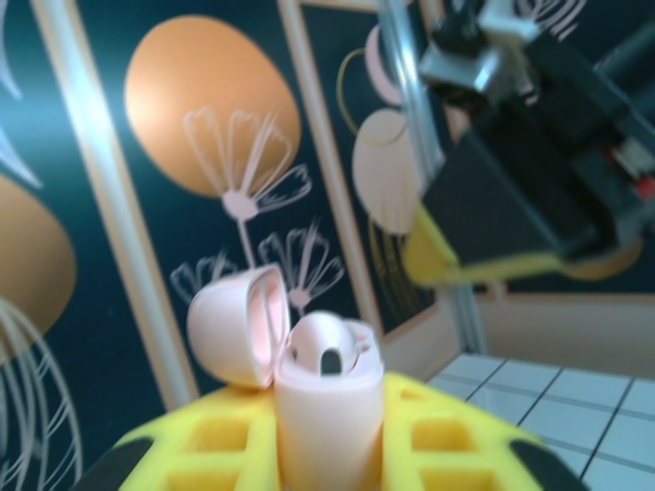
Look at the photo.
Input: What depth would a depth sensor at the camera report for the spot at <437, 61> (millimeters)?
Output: 198 millimeters
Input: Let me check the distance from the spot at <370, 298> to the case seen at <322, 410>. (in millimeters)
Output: 683 millimeters
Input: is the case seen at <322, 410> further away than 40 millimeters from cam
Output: yes
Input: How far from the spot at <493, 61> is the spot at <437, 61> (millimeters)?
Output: 28 millimeters
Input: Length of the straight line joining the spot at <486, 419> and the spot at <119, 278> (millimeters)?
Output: 496 millimeters
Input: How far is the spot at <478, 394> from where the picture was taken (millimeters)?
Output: 682 millimeters
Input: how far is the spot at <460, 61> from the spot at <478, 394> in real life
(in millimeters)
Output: 628 millimeters
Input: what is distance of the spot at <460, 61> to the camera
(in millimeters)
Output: 189 millimeters
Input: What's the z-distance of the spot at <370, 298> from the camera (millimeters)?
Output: 740 millimeters
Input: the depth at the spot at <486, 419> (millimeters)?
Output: 68 millimeters
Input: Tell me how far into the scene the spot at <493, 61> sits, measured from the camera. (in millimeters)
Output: 181 millimeters
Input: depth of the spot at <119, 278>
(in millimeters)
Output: 482 millimeters
